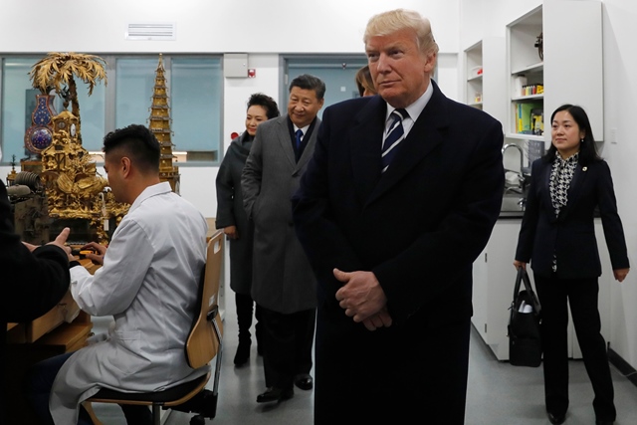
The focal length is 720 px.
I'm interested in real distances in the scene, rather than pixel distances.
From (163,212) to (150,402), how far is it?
0.59 metres

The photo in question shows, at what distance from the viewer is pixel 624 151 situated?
4.04 metres

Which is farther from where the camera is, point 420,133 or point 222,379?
point 222,379

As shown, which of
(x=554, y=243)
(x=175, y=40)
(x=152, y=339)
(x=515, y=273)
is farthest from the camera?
(x=175, y=40)

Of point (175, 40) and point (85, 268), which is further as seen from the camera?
point (175, 40)

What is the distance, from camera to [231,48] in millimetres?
8914

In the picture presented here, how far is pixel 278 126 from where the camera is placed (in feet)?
11.1

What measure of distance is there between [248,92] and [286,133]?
5.87 meters

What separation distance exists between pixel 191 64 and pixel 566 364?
279 inches

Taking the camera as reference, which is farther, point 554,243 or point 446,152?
point 554,243

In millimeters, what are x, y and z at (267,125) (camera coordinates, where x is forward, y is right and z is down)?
(3406, -244, -412)

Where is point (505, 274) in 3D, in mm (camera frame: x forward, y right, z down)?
(4078, 1064, 352)

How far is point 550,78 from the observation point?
4492 mm

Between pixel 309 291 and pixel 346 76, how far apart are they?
6.55 meters

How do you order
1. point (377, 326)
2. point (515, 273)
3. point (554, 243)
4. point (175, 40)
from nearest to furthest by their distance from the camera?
1. point (377, 326)
2. point (554, 243)
3. point (515, 273)
4. point (175, 40)

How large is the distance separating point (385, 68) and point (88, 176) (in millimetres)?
2133

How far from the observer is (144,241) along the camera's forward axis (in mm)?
2162

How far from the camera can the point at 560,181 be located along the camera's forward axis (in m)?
3.26

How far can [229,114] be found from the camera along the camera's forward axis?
9.09 meters

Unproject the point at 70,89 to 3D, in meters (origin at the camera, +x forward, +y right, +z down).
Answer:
(3.60, -1.25, -0.62)

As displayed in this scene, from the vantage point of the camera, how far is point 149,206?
2229 millimetres

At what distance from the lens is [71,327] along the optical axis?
2850 millimetres

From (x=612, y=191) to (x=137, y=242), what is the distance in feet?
7.04
